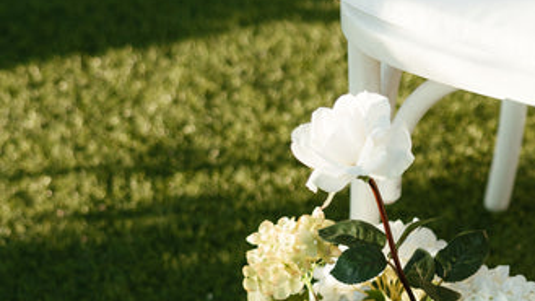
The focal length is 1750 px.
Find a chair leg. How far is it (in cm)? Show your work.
Pixel: (363, 83)
Endpoints: (353, 43), (366, 222)
Span in the image = √((366 − 353)² + (222 − 43)²) = 179 px
True span ≈ 17.2 cm
Depth = focal length × true span / span in the image = 1750 × 17.2 / 179 = 168.2 cm
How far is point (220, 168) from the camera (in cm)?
227.6
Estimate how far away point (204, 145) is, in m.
2.32
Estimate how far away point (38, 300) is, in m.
2.06
